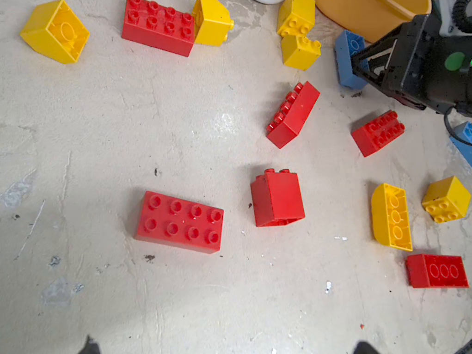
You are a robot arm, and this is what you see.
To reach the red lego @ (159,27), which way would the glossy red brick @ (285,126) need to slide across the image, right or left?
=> left
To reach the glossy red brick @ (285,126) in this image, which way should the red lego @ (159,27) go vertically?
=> down
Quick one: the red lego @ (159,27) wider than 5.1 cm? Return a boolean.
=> false
